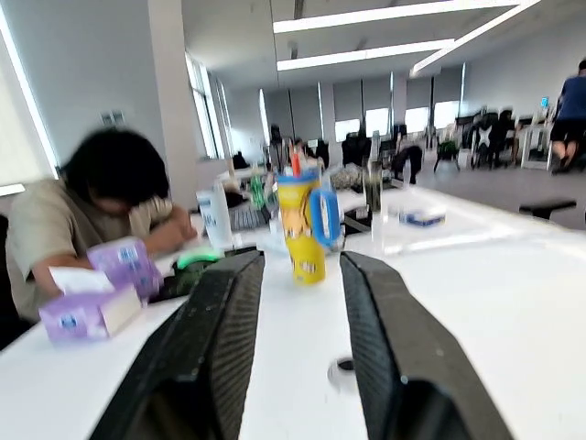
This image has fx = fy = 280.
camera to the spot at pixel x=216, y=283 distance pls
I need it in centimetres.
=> About 6.9 centimetres.
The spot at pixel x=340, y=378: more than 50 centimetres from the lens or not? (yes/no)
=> No.
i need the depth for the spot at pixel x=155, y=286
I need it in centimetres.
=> About 61.8 centimetres.
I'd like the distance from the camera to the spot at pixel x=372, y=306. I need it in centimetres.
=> About 6.4 centimetres.
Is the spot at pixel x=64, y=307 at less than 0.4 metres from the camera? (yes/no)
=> No.
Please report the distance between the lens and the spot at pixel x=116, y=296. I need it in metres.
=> About 0.501 metres.
